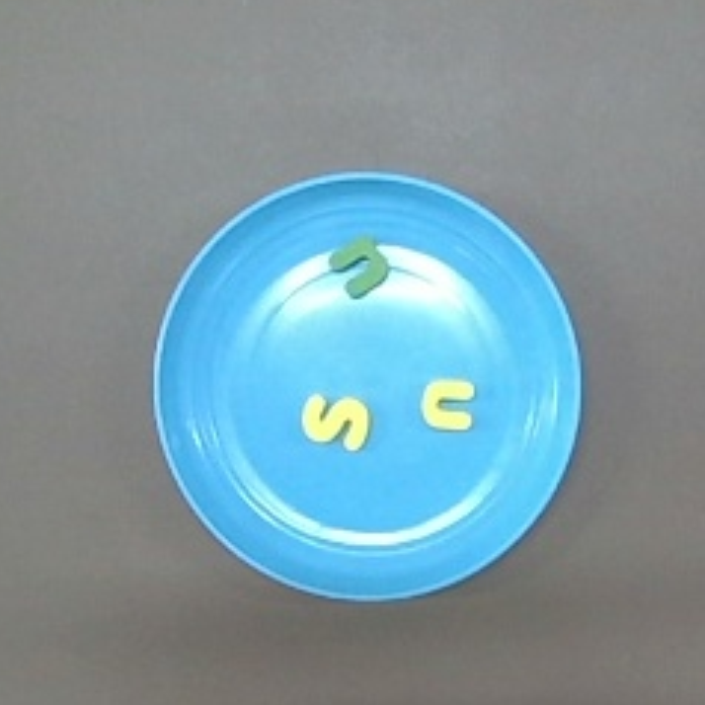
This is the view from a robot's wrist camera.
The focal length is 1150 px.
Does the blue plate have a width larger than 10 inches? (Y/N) N
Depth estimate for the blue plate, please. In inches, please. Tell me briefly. 21.6 inches, roughly.
